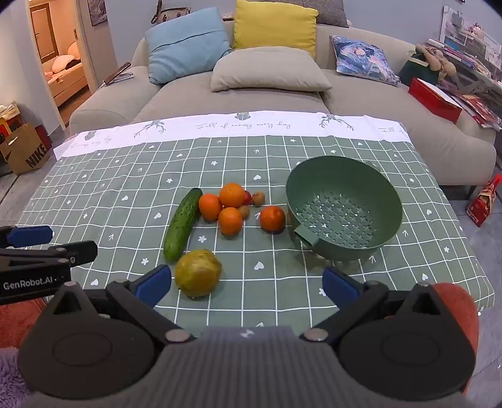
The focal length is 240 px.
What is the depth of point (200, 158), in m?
0.54
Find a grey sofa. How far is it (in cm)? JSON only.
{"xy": [267, 93], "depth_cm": 77.1}
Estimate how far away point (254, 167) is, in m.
0.51
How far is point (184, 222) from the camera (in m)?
0.38
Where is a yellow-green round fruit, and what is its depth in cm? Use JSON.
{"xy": [198, 272], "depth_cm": 28.9}
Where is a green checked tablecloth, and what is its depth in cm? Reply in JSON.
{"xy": [125, 175], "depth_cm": 51.5}
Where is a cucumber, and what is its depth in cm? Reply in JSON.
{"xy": [182, 223], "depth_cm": 37.5}
